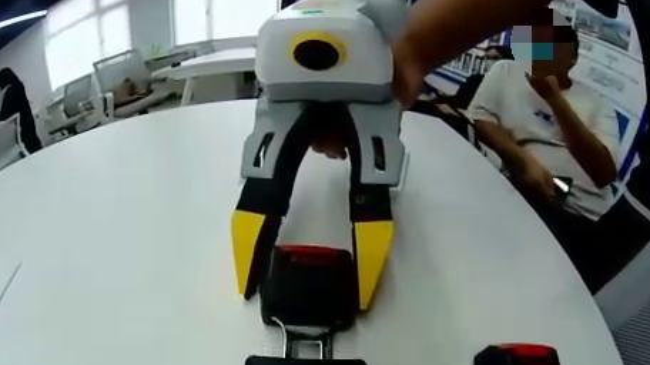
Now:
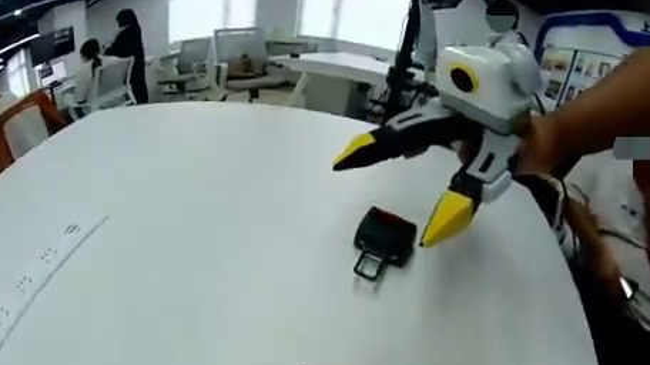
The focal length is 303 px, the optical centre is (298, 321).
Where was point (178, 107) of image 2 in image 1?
[69, 143]
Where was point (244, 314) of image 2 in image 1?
[180, 315]
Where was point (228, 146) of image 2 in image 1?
[124, 159]
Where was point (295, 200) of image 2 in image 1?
[204, 185]
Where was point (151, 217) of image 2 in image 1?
[60, 251]
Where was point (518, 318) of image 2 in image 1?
[475, 233]
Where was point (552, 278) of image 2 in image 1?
[492, 190]
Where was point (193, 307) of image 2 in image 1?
[122, 327]
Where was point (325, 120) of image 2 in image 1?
[216, 108]
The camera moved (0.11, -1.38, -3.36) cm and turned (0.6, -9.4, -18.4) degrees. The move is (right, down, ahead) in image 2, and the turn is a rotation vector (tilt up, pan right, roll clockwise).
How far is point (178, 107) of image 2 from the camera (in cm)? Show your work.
Match in image 1: (69, 143)
Lens distortion: too large to triangulate
Estimated depth ≈ 53.6 cm
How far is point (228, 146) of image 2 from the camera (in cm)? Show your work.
Match in image 1: (124, 159)
Lens distortion: too large to triangulate
Estimated depth ≈ 38.5 cm
